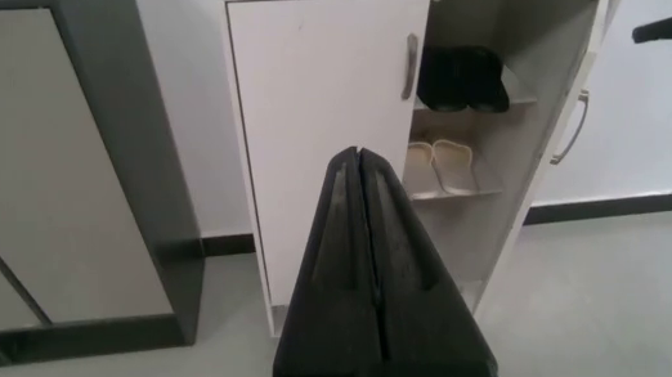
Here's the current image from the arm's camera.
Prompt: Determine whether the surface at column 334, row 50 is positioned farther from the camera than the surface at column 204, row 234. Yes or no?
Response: No.

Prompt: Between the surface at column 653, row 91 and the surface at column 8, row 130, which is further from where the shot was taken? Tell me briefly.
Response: That would be the surface at column 653, row 91.

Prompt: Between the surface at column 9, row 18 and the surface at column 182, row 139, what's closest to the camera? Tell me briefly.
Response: The surface at column 9, row 18 is the nearer one.

